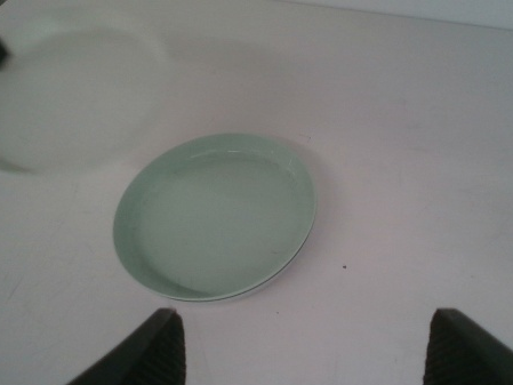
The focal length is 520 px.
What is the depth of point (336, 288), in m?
0.43
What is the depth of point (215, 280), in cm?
44.6
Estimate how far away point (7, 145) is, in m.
0.57
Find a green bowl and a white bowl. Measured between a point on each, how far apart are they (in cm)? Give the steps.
Green bowl: pixel (217, 217), depth ≈ 48.4 cm
White bowl: pixel (57, 103), depth ≈ 59.5 cm
Offset across the image ≈ 23.4 cm
Depth offset = 59.5 − 48.4 = 11.1 cm
Total distance = √(offset across the image² + depth offset²) = √(23.4² + 11.1²) = 25.9 cm
